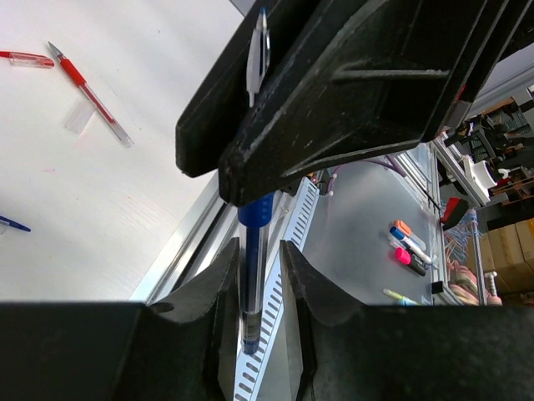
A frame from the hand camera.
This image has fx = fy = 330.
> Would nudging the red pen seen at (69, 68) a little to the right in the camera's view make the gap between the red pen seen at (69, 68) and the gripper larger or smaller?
smaller
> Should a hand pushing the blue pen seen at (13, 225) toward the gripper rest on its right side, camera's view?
no
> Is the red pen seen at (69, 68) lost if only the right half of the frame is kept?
yes
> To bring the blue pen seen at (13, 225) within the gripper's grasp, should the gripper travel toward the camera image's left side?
yes
